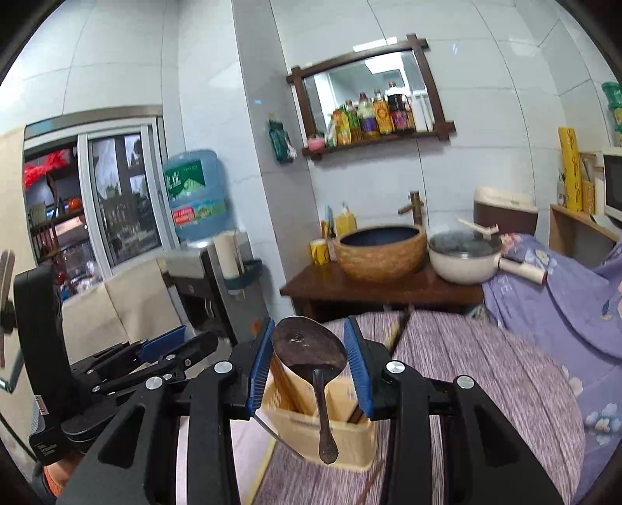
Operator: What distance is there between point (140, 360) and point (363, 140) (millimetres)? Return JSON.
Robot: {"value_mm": 1125}
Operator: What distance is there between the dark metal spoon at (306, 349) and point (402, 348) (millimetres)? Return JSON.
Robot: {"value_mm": 473}
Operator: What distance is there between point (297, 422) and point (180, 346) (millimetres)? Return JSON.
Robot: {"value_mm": 172}
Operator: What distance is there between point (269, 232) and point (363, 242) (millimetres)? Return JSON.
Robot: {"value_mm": 430}
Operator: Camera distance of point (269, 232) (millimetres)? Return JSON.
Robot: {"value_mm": 1025}
